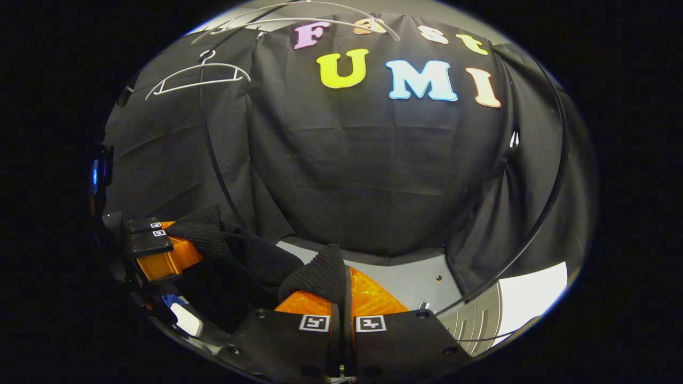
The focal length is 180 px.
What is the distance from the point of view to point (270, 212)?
0.988m

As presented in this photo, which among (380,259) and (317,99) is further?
(380,259)

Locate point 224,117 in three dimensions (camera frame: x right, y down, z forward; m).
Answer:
(-0.624, -0.467, 0.640)

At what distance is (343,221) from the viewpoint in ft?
3.023

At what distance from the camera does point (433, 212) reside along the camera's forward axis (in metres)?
0.805

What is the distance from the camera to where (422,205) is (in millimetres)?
790

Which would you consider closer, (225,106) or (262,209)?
(225,106)

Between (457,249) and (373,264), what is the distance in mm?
542

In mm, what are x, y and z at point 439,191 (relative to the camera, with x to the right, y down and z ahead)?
(471, -26, 740)

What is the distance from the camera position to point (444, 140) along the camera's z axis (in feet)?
2.083

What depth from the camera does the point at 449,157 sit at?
660 mm

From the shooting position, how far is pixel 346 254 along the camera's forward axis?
0.968 meters

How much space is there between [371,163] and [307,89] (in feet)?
1.729

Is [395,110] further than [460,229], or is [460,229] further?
[460,229]

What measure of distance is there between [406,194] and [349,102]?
22.07 inches

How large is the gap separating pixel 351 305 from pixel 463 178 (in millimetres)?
871

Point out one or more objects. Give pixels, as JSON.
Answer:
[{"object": "garment", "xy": [317, 277]}]

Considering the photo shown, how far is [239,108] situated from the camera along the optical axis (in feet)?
2.329
